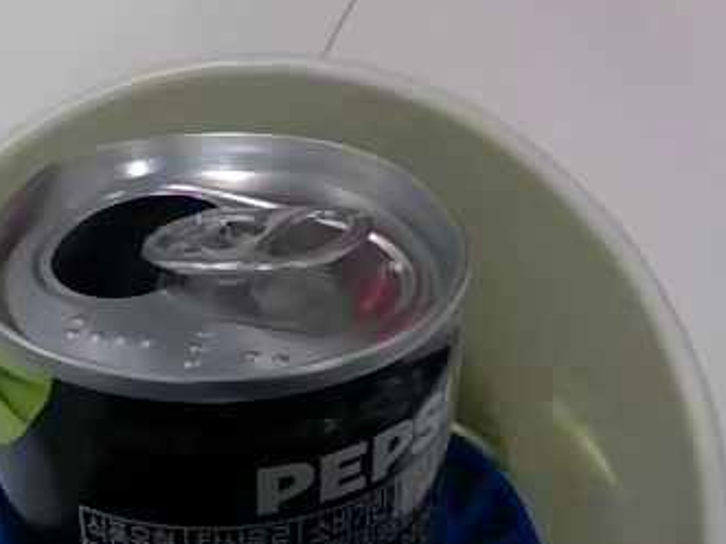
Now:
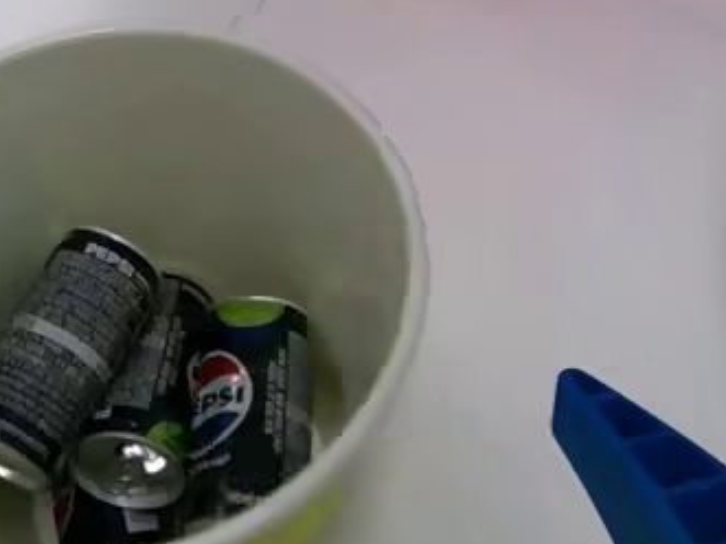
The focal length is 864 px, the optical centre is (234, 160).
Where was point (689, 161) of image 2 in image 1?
out of view
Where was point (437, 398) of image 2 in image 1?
hidden
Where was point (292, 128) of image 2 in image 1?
[511, 223]
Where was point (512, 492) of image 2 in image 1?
out of view
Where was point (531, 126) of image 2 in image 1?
out of view
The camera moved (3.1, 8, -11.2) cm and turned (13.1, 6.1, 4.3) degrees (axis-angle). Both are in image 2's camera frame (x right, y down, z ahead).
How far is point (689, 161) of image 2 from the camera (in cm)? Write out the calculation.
Same point in image 1: out of view, so can't triangulate
Depth ≈ 56.0 cm
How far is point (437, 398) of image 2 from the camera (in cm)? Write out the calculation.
Same point in image 1: hidden, so can't triangulate
Depth ≈ 47.3 cm
